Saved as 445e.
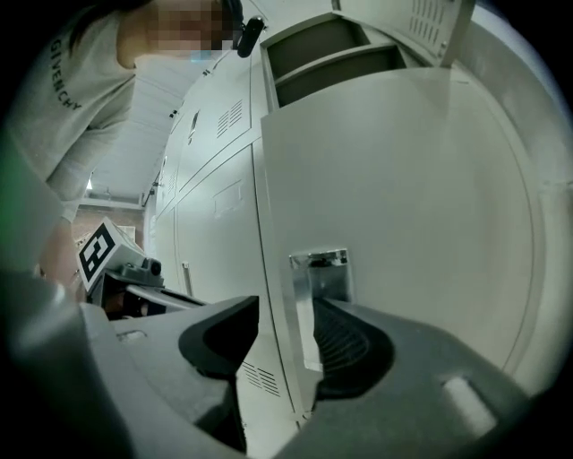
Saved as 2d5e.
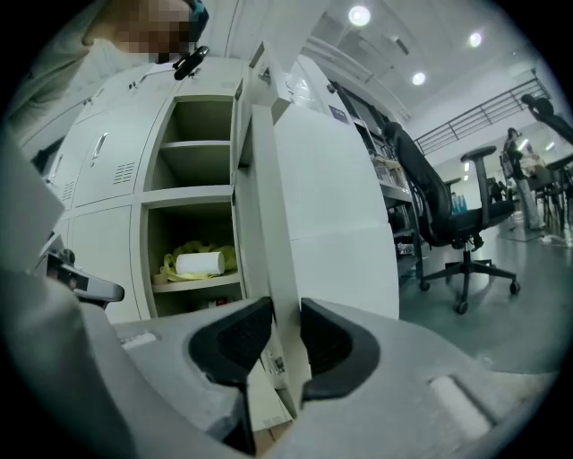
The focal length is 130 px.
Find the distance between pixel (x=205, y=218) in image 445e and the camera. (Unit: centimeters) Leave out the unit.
21
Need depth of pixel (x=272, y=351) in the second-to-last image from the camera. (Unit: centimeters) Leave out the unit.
14
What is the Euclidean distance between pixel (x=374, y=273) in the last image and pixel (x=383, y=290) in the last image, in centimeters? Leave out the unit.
9
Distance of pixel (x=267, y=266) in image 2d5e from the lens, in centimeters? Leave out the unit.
10
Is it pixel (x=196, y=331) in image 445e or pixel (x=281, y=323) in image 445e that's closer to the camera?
pixel (x=196, y=331) in image 445e
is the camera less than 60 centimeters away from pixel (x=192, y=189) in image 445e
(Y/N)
Y
